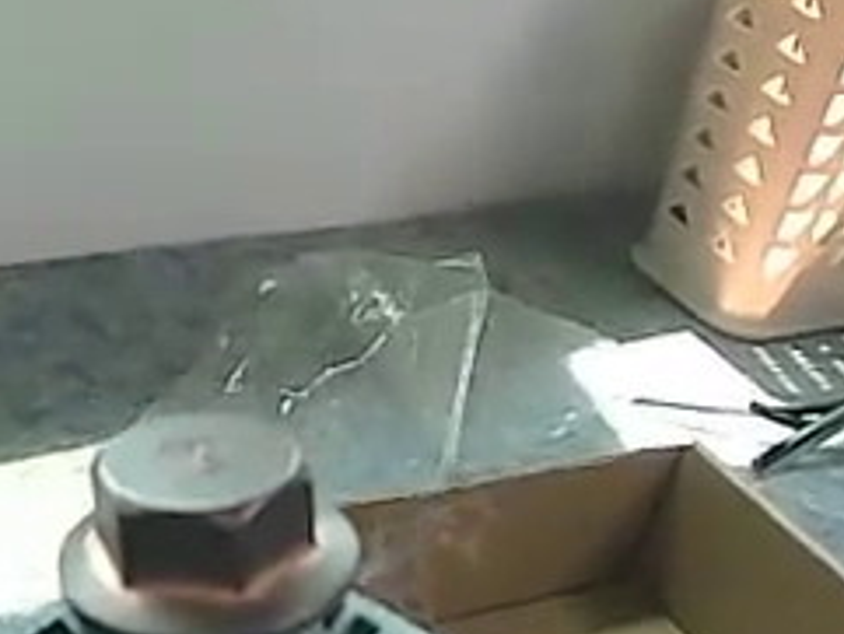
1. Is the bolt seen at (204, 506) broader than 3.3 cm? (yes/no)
no
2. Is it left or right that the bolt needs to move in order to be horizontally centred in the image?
right
